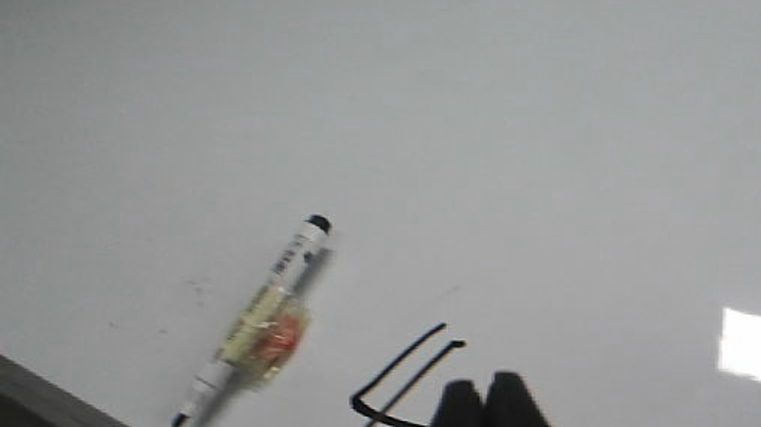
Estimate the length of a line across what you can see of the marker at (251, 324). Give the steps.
Actual size ≈ 13.0 cm
Edges: (183, 424), (325, 219)
Size in pixels = √((325 − 183)² + (424 − 219)²) = 249 px
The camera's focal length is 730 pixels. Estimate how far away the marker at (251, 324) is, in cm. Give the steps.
Depth = focal length × actual size ÷ size in pixels = 730 × 13.0 ÷ 249 = 38.1 cm
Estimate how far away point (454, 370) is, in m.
0.359
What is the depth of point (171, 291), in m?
0.448
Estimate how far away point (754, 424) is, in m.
0.304
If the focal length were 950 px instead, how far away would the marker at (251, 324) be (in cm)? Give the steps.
Depth = focal length × actual size ÷ size in pixels = 950 × 13.0 ÷ 249 = 49.6 cm
